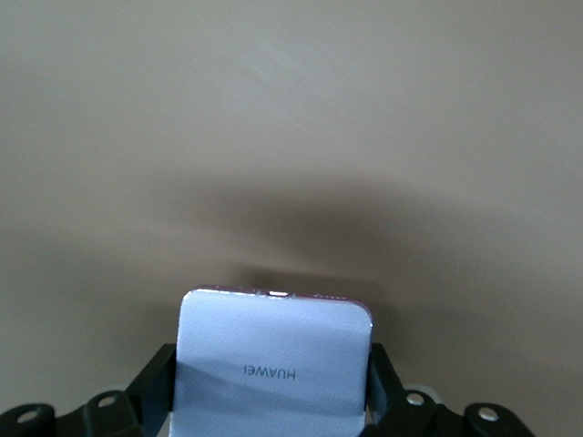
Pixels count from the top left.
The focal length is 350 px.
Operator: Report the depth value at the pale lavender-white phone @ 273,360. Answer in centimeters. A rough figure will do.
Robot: 13
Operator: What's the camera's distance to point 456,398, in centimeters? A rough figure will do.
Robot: 22
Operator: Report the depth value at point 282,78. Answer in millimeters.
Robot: 182
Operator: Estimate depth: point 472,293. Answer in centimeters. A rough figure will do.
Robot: 20
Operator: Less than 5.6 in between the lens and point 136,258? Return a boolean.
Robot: false
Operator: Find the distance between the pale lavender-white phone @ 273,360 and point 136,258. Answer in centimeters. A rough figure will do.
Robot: 12
